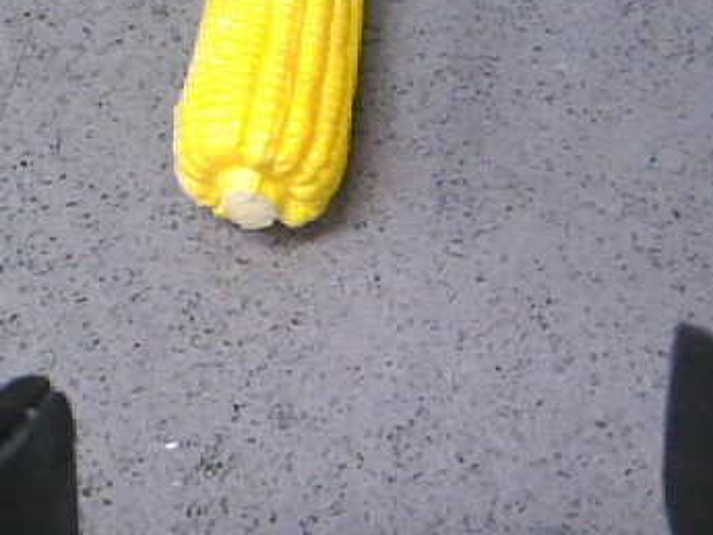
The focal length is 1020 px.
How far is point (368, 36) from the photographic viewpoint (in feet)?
1.143

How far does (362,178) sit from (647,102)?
0.101 m

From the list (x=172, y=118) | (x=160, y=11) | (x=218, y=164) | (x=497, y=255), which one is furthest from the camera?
(x=160, y=11)

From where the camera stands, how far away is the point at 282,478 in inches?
10.65

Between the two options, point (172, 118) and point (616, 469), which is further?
point (172, 118)

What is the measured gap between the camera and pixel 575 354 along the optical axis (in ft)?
0.952

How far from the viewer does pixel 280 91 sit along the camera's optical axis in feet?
0.912

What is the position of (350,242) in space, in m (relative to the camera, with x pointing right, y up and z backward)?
(-0.002, 0.007, -0.306)

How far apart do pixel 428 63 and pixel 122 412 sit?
0.502 feet

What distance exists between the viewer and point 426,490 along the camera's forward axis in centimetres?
27.0

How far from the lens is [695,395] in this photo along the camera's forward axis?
0.362 feet

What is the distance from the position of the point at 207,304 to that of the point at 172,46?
0.330ft

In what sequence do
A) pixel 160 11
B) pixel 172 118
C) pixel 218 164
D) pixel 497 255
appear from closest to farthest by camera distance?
pixel 218 164, pixel 497 255, pixel 172 118, pixel 160 11

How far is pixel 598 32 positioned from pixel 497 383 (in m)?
0.140

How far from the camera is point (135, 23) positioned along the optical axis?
347 mm

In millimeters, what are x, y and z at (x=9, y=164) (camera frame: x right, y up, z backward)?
(-108, 32, -316)

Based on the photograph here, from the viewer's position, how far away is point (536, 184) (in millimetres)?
319

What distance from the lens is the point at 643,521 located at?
0.879 feet

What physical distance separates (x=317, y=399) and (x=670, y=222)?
0.122 metres

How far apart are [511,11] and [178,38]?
0.387 feet

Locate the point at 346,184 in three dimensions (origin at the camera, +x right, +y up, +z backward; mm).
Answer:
(-3, 26, -317)

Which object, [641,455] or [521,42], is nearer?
[641,455]

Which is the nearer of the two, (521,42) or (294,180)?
(294,180)
